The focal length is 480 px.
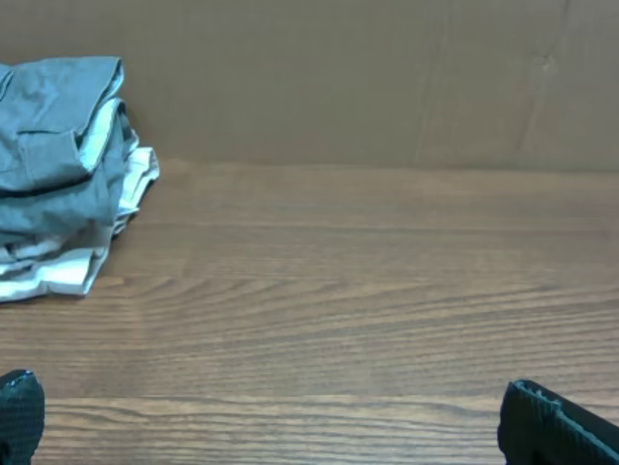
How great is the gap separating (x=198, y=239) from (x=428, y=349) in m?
0.225

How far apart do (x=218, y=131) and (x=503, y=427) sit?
533mm

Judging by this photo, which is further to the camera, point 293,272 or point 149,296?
point 293,272

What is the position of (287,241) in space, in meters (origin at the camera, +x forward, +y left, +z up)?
(0.459, 0.022, -0.008)

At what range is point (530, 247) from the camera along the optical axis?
495 millimetres

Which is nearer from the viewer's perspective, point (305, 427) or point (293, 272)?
point (305, 427)

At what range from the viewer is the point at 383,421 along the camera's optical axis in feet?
0.967

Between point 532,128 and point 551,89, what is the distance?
5.1 centimetres

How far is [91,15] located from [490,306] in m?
0.486

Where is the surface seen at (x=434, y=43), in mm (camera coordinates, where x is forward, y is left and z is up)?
(561, -142, 217)

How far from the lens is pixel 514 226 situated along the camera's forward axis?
52.9 centimetres

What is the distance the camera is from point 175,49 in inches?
20.61

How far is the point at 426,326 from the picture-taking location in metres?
0.375

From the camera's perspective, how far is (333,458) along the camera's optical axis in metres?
0.269

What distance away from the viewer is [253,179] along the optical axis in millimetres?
570

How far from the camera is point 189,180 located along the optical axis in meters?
0.550

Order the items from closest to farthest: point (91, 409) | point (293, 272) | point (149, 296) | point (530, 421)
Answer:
point (530, 421) < point (91, 409) < point (149, 296) < point (293, 272)

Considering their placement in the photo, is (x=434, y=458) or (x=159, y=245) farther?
(x=159, y=245)

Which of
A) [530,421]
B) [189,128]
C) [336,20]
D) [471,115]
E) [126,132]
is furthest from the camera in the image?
[471,115]

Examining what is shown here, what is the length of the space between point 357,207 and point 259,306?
20.3 centimetres

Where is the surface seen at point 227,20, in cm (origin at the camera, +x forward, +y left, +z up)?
(51.4, 8.9, 23.0)

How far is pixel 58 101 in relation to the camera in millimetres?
394

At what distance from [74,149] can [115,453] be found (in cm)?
21.0
